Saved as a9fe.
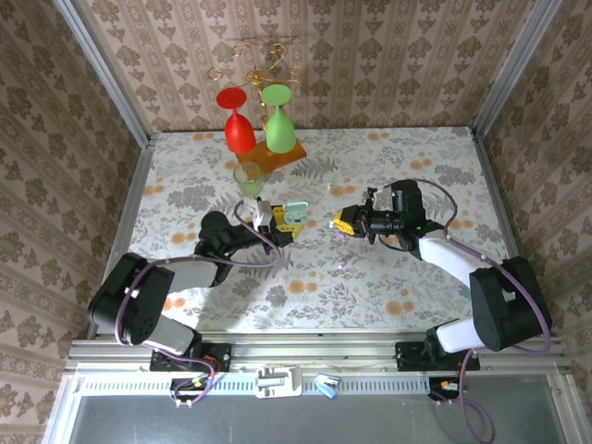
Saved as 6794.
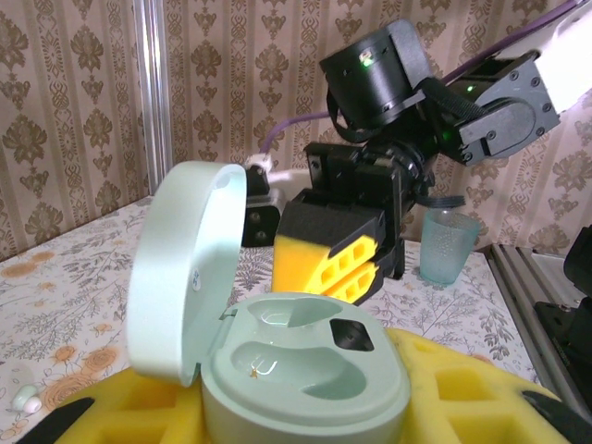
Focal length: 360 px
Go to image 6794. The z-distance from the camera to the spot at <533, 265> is 61.5 centimeters.
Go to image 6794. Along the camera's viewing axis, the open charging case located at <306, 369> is 7.1 centimeters out.
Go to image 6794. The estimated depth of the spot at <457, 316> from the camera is 47.0 centimeters.
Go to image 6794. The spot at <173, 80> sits 76.2 centimeters from the camera.
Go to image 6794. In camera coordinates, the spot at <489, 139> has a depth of 25.4 centimeters.
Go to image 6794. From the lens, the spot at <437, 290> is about 52.8 centimeters away.
